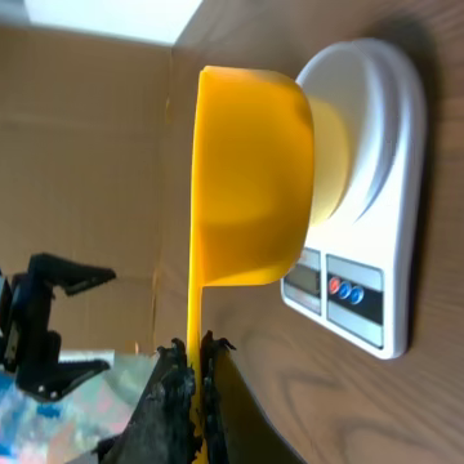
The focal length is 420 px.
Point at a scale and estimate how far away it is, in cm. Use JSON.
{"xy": [346, 285], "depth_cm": 31.0}
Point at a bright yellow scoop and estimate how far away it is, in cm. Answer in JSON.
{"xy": [254, 263], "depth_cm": 10.2}
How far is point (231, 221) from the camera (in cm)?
10.0
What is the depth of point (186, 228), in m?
0.84
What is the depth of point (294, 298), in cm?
39.0
